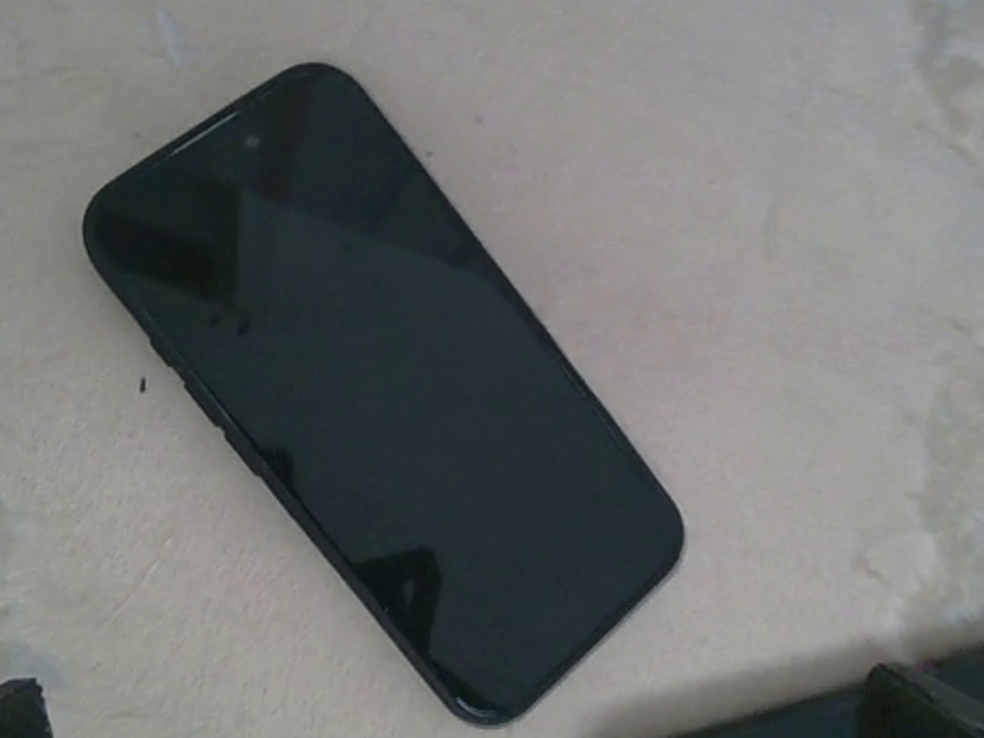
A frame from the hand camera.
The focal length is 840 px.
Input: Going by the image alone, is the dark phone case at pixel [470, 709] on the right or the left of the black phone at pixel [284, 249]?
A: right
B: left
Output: A: right
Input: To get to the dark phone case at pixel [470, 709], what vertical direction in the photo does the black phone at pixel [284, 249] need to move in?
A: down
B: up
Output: A: down
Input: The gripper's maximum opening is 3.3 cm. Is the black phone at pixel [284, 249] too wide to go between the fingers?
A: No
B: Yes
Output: B: Yes
